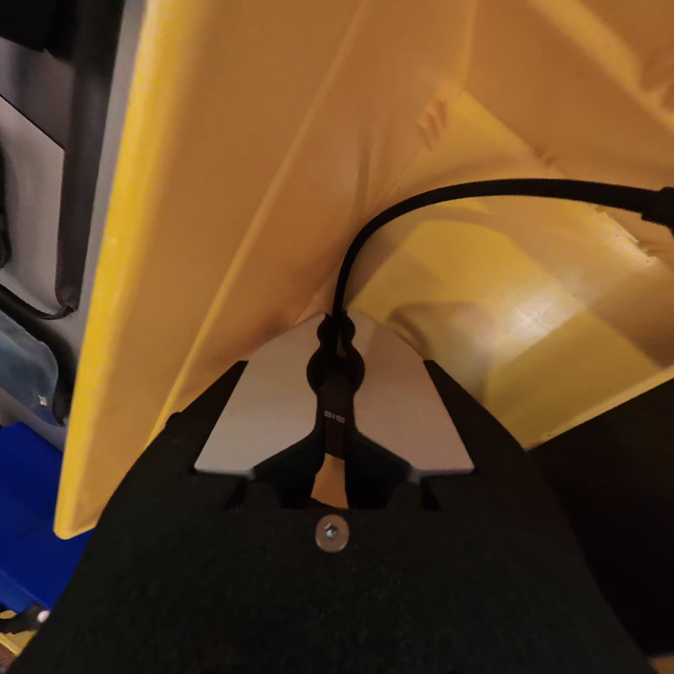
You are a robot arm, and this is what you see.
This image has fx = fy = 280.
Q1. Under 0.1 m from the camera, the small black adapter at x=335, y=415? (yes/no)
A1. no

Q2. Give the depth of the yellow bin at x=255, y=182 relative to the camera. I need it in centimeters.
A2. Around 5.2 cm.

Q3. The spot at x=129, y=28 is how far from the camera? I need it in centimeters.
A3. 12.7 cm, roughly.

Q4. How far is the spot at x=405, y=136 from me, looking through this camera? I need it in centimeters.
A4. 8.8 cm.

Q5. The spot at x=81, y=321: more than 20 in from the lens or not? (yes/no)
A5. no

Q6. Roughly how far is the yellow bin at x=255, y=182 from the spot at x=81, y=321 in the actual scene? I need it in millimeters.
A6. That's roughly 254 mm.

